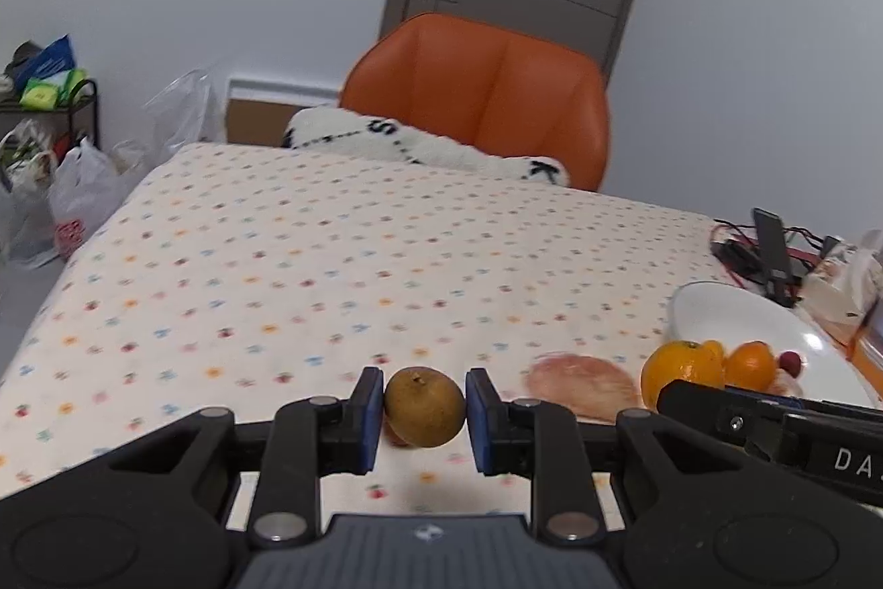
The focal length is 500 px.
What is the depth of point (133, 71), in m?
1.457
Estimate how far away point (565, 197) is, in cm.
58.1
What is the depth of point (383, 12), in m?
1.538
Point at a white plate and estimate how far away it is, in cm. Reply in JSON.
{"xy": [706, 311], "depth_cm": 35.8}
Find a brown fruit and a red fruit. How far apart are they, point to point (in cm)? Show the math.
Brown fruit: pixel (423, 401), depth ≈ 13.7 cm
Red fruit: pixel (792, 363), depth ≈ 32.0 cm
Offset across the image ≈ 29.9 cm
Depth offset = 32.0 - 13.7 = 18.3 cm
Distance = sqrt(offset across the image^2 + depth offset^2) = sqrt(29.9^2 + 18.3^2) = 35.1 cm
